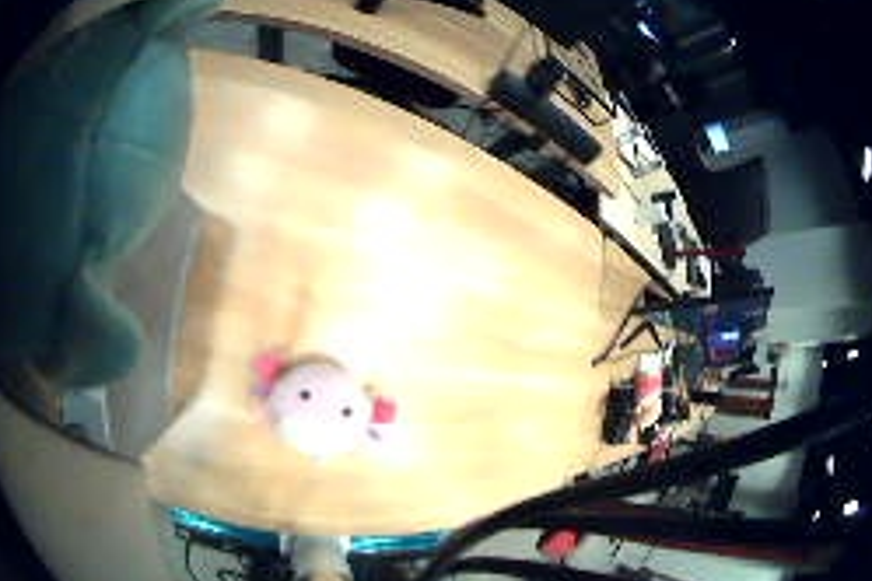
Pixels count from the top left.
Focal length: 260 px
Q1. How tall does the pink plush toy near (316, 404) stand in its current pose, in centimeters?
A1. about 9.5 centimetres

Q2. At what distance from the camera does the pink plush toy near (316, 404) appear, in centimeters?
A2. about 25.4 centimetres

